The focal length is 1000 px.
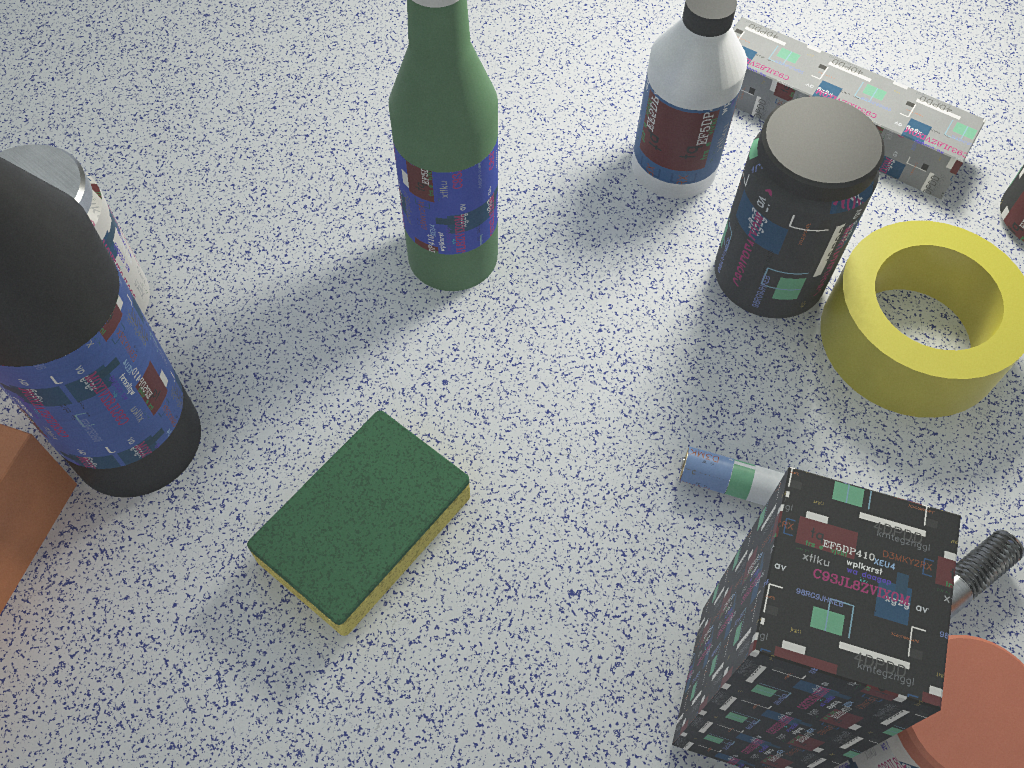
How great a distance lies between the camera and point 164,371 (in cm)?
53.6

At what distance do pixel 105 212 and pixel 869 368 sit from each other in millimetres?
453

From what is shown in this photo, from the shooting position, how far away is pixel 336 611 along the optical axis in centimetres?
52.2

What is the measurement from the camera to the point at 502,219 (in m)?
0.685

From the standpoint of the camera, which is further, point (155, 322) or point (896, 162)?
point (896, 162)

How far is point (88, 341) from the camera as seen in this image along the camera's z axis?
0.458 m

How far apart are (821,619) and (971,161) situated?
482 millimetres

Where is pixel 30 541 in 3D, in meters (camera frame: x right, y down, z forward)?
(-0.266, 0.087, 0.555)

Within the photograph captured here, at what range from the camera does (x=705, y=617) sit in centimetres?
52.9

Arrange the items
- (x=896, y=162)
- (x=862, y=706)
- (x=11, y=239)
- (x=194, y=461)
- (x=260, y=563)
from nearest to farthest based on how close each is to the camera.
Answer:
(x=862, y=706) < (x=11, y=239) < (x=260, y=563) < (x=194, y=461) < (x=896, y=162)

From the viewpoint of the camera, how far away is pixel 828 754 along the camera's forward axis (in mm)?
439

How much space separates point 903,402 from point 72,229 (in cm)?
46.4

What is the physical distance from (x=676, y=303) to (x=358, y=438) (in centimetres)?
22.7

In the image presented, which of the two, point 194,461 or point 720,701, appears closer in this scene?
point 720,701

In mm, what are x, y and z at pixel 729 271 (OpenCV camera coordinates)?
(137, -71, 632)

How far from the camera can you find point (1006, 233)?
68.5cm

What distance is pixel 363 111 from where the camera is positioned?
0.732m
